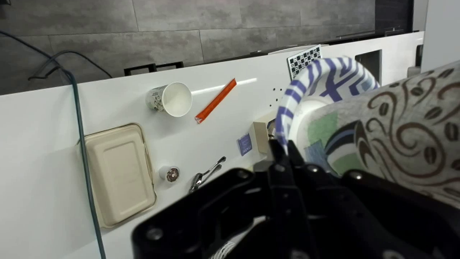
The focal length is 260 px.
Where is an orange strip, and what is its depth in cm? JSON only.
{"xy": [202, 116], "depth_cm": 86.1}
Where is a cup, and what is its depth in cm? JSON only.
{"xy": [168, 98], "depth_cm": 65.8}
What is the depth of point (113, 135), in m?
0.602
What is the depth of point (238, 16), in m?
2.153
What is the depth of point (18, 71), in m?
1.203
